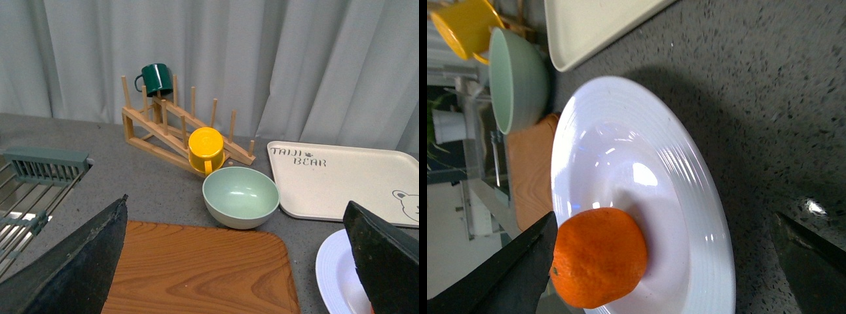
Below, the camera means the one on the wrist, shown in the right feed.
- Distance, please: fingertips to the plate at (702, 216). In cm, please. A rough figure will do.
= 3
